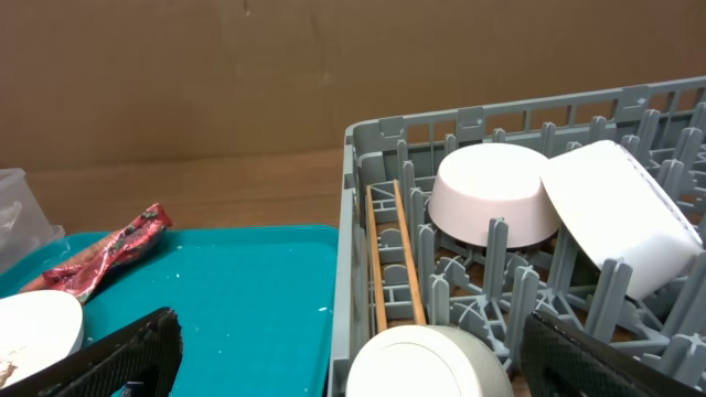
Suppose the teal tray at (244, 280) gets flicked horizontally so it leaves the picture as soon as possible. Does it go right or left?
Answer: left
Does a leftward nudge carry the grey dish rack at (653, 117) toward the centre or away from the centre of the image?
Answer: toward the centre
